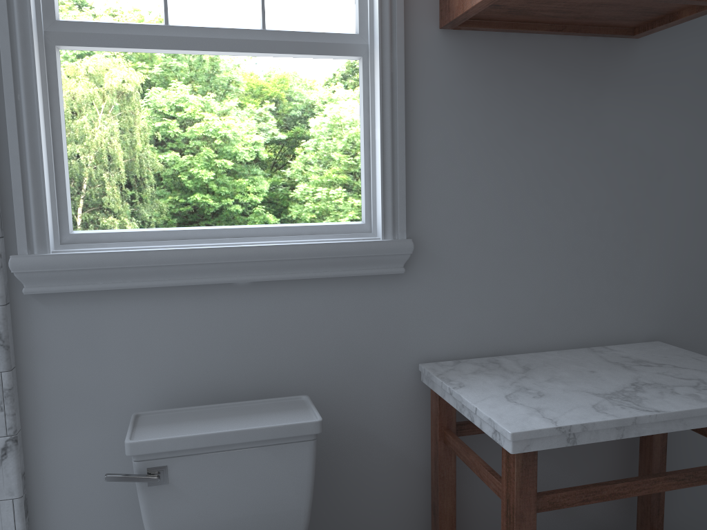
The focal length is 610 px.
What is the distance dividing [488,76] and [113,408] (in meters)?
1.37

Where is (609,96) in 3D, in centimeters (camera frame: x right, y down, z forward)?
(78, -51, 186)

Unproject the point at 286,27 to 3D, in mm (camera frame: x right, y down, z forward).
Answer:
(-1544, -5454, 14040)

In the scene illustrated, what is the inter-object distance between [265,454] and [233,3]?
14214mm

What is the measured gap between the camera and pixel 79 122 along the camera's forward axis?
12934 mm

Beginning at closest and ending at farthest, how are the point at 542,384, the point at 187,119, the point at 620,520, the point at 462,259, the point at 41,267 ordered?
the point at 41,267 < the point at 542,384 < the point at 462,259 < the point at 620,520 < the point at 187,119

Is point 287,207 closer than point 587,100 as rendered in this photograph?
No

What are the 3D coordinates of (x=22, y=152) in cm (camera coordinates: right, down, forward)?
(-79, -27, 146)

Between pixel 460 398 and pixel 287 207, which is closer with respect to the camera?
pixel 460 398

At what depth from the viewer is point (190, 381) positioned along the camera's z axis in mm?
1635

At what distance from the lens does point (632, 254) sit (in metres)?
1.94

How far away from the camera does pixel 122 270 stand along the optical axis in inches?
59.9

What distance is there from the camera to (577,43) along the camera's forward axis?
181 centimetres

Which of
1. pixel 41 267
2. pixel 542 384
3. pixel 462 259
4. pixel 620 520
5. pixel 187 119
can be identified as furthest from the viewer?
pixel 187 119

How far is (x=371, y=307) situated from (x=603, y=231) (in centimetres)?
78

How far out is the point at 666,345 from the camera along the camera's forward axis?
1.93 m

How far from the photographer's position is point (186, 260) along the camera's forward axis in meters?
1.55

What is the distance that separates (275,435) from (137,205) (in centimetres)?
1273

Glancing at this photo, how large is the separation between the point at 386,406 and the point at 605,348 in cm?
71

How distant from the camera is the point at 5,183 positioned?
147 centimetres

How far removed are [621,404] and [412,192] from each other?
0.76 m

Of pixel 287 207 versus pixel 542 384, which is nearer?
pixel 542 384

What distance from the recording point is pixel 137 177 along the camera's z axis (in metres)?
13.2
